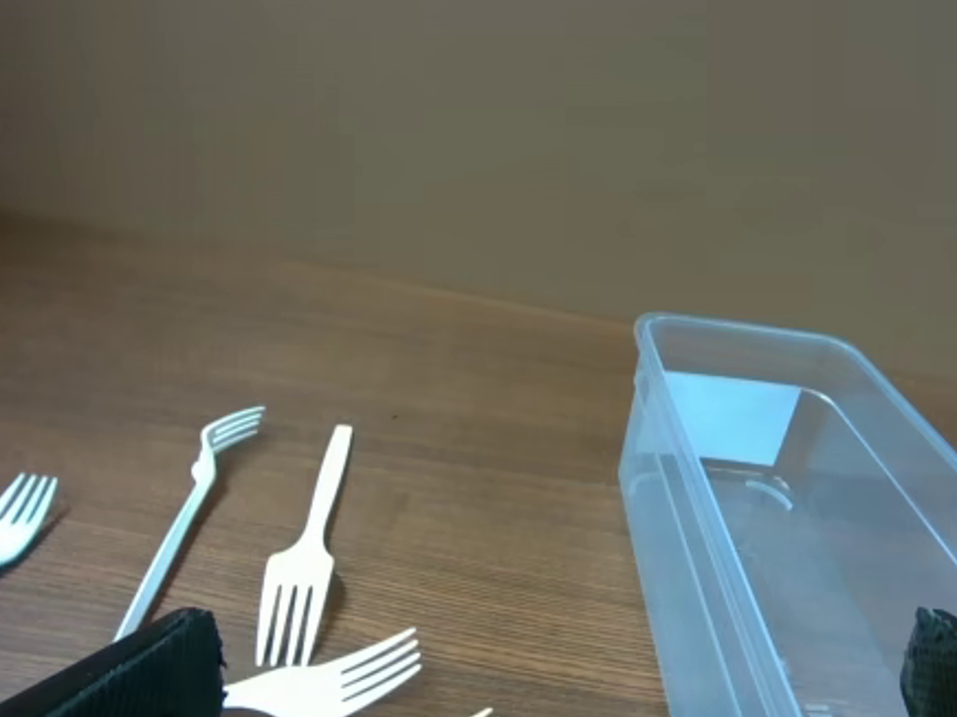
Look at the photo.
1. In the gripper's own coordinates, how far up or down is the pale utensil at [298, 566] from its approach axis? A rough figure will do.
It's 0.14 m down.
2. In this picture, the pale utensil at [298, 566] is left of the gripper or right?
Pretty sure it's left.
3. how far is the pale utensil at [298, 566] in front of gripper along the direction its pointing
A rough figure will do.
The pale utensil at [298, 566] is 0.18 m ahead.
